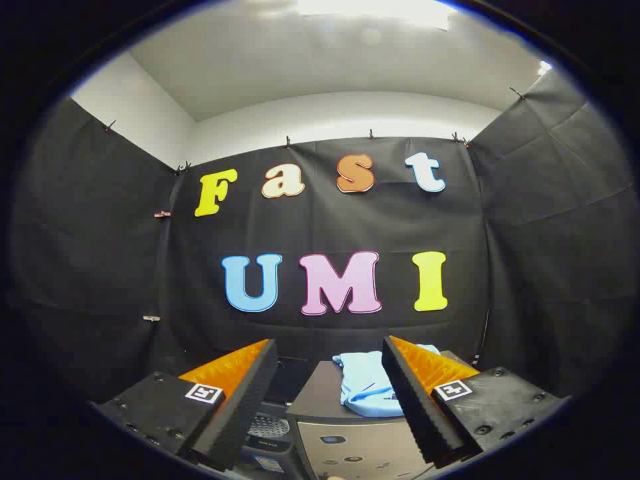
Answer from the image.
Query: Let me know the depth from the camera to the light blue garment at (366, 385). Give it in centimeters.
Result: 33.9 centimeters
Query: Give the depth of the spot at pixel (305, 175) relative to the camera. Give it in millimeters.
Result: 1114 millimeters
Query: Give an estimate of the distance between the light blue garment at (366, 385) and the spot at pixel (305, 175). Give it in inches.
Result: 42.5 inches
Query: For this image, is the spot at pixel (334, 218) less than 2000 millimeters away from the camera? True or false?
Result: true
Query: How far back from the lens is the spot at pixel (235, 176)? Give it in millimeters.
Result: 1204 millimeters
